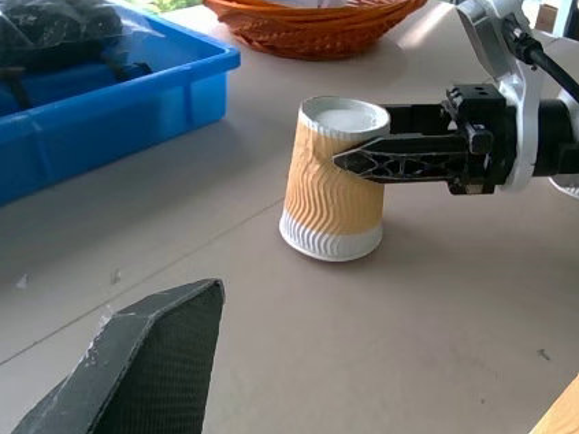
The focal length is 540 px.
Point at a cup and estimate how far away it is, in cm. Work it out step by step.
Location: (331, 214)
Endpoints: (328, 260), (340, 98)
Span in the image = sqrt((340 - 328)^2 + (260 - 98)^2) = 162 px
True span ≈ 9.9 cm
Depth = focal length * true span / span in the image = 540 * 9.9 / 162 = 33.0 cm
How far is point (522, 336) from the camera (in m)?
0.320
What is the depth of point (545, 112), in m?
0.308
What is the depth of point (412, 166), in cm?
30.7
